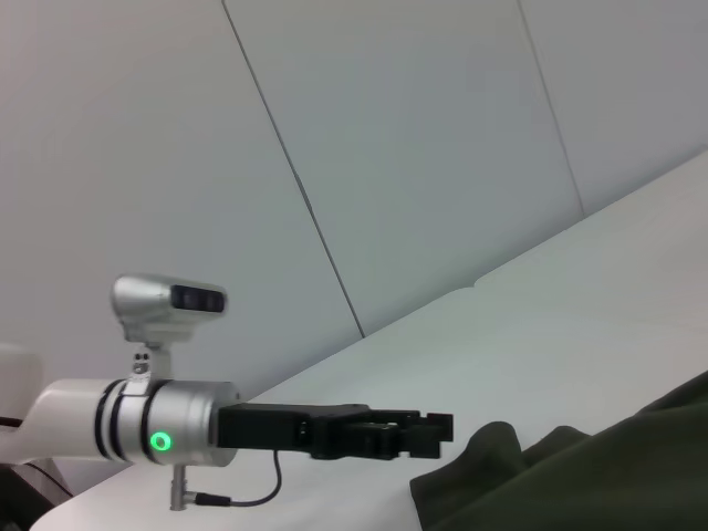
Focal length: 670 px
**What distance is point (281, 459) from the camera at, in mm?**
665 mm

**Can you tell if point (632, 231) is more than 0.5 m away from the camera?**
yes

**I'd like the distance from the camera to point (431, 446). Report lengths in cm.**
43.3 cm

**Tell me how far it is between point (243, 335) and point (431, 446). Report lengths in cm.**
48.8 cm

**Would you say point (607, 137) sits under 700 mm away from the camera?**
no

